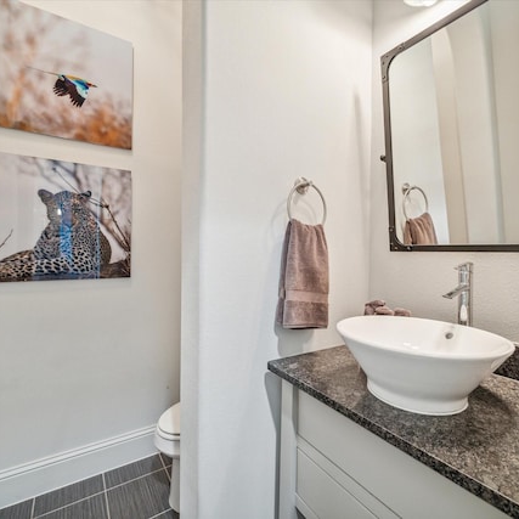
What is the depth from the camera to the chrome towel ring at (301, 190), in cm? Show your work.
Edge pixels: (298, 179), (324, 225)
True span across the view ≈ 19.8 cm
Span in pixels = √((324 - 298)² + (225 - 179)²) = 53 px
Focal length ≈ 290 px
Distance from the camera = focal length × true span / span in pixels = 290 × 19.8 / 53 = 108.3 cm
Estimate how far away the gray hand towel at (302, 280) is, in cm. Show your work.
Edge pixels: (303, 222), (301, 329)
True span across the view ≈ 37.7 cm
Span in pixels = √((303 - 301)² + (329 - 222)²) = 107 px
Distance from the camera = focal length × true span / span in pixels = 290 × 37.7 / 107 = 102.2 cm
